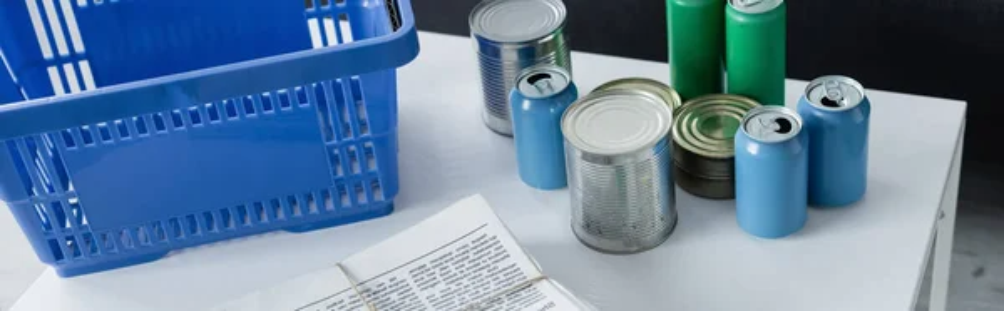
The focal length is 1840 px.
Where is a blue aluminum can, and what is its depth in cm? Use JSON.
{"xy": [772, 173], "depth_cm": 163.3}
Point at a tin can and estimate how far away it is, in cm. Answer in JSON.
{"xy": [619, 171], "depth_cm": 163.3}
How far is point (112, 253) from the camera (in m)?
1.77
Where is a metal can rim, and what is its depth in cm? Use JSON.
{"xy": [596, 101], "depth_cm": 169.4}
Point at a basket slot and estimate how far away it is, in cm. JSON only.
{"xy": [332, 111], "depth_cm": 169.9}
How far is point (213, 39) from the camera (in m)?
1.90
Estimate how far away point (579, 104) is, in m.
1.69
